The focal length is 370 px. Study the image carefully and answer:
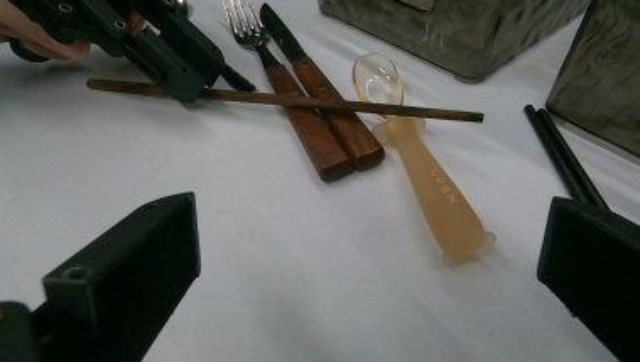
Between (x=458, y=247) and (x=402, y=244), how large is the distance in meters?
0.023

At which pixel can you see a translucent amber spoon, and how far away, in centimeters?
(429, 180), 15.1 centimeters

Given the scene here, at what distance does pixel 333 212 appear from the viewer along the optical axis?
16.4cm

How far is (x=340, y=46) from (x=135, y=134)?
144 millimetres

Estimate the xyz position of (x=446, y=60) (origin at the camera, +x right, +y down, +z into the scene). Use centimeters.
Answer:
(7.5, -7.1, 21.3)

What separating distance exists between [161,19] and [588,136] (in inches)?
9.63

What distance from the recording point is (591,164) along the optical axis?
163 millimetres

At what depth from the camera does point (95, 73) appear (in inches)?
10.54

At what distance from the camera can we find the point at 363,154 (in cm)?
17.0

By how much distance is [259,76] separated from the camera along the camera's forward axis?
0.240 meters

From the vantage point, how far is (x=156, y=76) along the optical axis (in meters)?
0.208

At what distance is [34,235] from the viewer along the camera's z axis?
17.6cm

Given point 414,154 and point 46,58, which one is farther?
point 46,58

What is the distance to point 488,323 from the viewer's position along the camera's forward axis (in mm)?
125

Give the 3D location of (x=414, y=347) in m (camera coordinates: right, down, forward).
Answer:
(0.032, 0.057, 0.123)

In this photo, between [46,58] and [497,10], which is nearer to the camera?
[497,10]

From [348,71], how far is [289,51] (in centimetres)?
4.4

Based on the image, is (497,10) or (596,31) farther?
(497,10)
